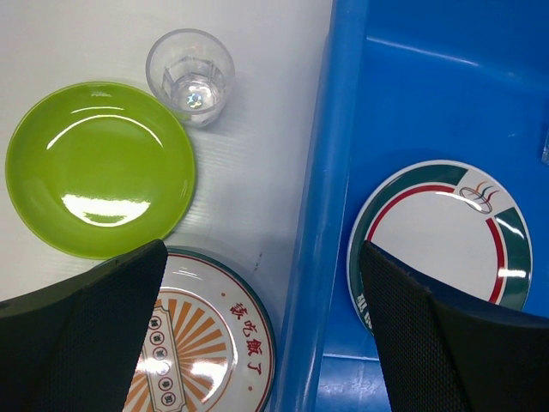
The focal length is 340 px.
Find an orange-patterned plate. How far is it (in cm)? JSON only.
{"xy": [202, 343], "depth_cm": 30.7}
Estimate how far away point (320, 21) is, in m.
0.34
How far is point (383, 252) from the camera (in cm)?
12.2
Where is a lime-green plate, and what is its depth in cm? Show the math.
Location: (99, 168)
Opposite edges: (11, 200), (187, 136)
Apparent span = √((187 − 11)² + (200 − 136)²) = 187 px
Actual span ≈ 15.1 cm
Depth = focal length × actual span / apparent span = 340 × 15.1 / 187 = 27.5 cm
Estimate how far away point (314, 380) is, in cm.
18.0
